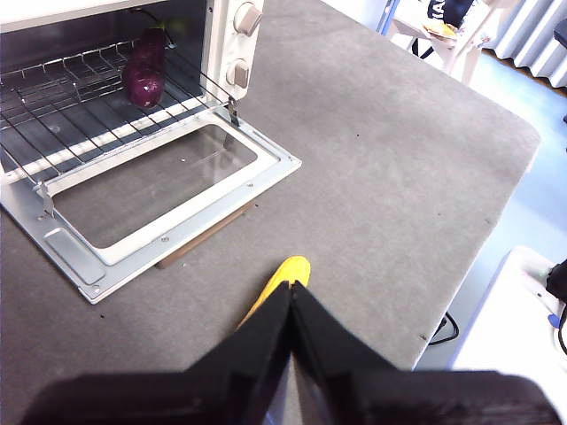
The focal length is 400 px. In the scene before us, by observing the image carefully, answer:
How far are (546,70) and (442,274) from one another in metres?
3.10

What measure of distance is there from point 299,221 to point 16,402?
12.98 inches

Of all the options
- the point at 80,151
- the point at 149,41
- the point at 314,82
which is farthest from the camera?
the point at 314,82

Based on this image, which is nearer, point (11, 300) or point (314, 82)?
point (11, 300)

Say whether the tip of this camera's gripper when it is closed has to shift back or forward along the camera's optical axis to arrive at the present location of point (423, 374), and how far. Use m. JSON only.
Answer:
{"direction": "back", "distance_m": 0.067}

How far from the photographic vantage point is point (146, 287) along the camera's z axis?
0.41 metres

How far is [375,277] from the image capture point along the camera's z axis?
0.48 meters

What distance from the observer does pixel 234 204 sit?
0.43 metres

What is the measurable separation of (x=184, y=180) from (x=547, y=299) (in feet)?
1.60

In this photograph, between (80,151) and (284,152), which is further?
(284,152)

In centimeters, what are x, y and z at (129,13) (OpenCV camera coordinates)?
(-23.0, -28.7, 58.1)

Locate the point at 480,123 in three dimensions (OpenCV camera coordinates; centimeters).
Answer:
(36.7, -17.3, 78.0)

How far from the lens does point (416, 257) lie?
0.52m

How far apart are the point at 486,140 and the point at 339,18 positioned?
17.81 inches

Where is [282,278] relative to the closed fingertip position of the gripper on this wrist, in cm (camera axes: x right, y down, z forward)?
(-0.9, 3.6, 27.8)

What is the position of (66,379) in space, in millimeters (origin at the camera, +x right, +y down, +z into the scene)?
(-190, 141, 342)

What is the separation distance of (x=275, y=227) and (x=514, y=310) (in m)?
0.31

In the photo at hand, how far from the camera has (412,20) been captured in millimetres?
1891

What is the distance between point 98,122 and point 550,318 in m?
0.61

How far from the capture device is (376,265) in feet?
1.62

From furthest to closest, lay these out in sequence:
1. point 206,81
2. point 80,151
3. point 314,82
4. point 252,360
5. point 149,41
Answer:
point 314,82 > point 206,81 > point 149,41 > point 80,151 > point 252,360

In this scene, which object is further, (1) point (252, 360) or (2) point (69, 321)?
(2) point (69, 321)

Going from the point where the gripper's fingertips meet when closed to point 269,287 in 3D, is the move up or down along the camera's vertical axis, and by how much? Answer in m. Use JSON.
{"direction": "down", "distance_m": 0.044}

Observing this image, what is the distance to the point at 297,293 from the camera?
117mm

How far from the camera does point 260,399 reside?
0.08m

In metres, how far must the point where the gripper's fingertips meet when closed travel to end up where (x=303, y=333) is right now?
0.03

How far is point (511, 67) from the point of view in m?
3.03
